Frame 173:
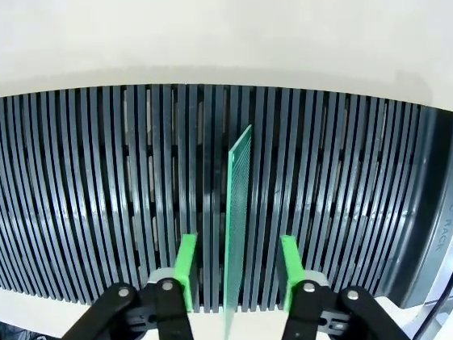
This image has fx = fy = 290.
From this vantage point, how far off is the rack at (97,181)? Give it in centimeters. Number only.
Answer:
18
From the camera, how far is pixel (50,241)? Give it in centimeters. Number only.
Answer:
20
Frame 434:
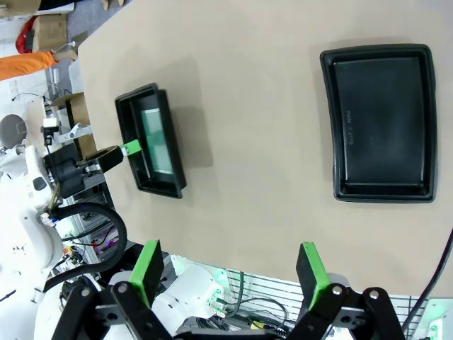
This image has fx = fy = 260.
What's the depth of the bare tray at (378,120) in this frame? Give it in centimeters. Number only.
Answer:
27
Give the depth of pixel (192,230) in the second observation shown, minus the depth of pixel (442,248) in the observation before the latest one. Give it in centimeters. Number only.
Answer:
34
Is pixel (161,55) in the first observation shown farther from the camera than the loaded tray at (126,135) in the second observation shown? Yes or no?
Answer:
no
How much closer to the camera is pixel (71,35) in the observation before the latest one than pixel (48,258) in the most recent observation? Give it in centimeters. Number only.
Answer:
19
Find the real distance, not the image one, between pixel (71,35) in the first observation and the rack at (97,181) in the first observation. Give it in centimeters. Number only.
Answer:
11
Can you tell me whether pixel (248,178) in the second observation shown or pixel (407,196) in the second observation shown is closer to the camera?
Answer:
pixel (407,196) in the second observation shown
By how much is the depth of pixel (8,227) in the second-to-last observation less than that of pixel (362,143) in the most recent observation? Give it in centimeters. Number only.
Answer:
11
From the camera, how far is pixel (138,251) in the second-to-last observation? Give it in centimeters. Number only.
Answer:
21
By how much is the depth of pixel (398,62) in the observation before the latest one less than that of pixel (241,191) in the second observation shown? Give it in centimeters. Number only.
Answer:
24
